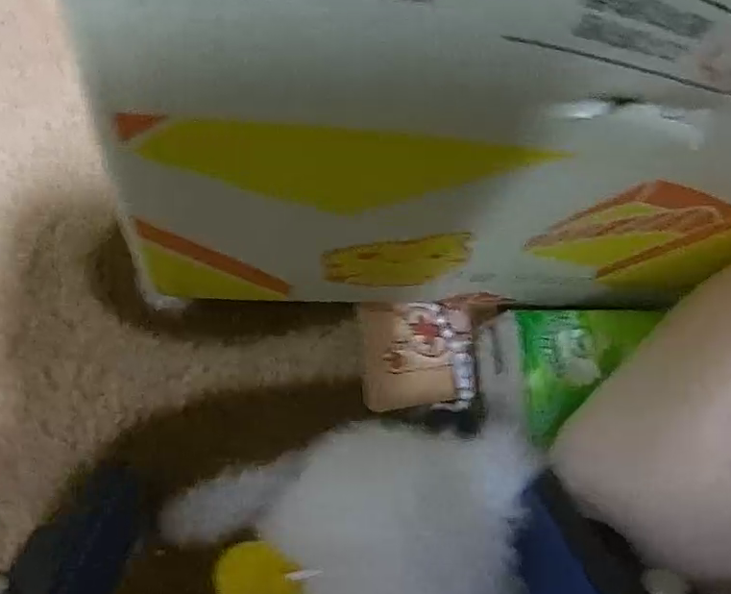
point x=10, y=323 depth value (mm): 122
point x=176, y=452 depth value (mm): 123
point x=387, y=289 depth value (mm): 129
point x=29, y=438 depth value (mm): 116
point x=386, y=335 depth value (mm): 140
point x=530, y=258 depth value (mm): 115
